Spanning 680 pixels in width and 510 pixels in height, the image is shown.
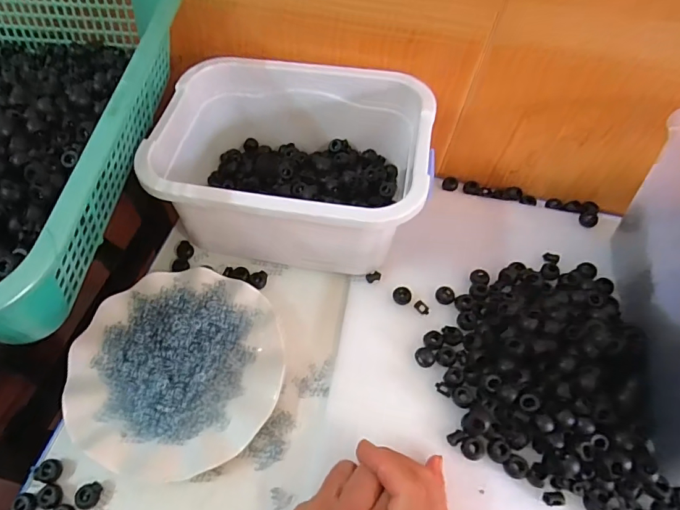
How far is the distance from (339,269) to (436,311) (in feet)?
0.331

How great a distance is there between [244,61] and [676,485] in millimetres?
526

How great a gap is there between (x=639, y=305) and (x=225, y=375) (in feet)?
1.224

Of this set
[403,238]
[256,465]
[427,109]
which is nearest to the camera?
[256,465]

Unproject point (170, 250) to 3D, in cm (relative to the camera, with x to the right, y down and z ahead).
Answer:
(-18.5, -0.4, 47.1)

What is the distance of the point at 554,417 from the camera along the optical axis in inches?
14.66

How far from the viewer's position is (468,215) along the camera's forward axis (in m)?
0.511

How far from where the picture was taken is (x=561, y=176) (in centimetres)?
52.3

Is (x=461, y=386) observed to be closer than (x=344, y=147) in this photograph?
Yes

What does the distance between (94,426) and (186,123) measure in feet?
0.959

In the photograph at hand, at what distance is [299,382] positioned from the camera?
401 millimetres

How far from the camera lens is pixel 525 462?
14.36 inches

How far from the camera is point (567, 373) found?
0.387 metres

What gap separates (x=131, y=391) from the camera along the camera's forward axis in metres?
0.360

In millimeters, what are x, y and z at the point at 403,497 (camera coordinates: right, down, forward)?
(39, 152, 287)

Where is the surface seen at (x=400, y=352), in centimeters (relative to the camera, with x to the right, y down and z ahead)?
(5.4, 9.0, 41.8)

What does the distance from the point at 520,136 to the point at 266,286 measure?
0.309 m

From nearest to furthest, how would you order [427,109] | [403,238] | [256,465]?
[256,465] → [427,109] → [403,238]

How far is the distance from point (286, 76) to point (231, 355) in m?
0.288

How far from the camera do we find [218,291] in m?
0.421

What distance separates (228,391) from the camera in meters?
0.384

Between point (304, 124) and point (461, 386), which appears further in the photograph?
point (304, 124)

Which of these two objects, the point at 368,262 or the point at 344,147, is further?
the point at 344,147
